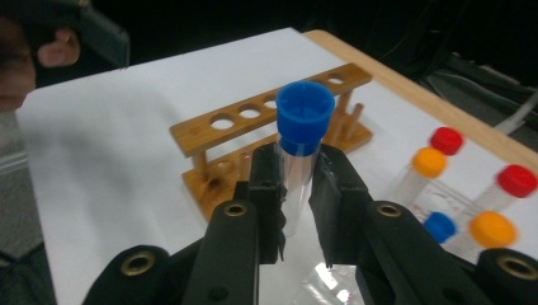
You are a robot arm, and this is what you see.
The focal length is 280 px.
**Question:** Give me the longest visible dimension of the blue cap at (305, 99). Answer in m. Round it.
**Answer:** Approx. 0.02 metres.

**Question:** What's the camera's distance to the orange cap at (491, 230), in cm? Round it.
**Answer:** Approx. 16 centimetres.

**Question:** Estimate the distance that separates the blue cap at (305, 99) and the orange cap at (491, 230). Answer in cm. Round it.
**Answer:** Approx. 16 centimetres.

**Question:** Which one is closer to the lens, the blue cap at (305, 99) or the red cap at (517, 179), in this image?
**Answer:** The blue cap.

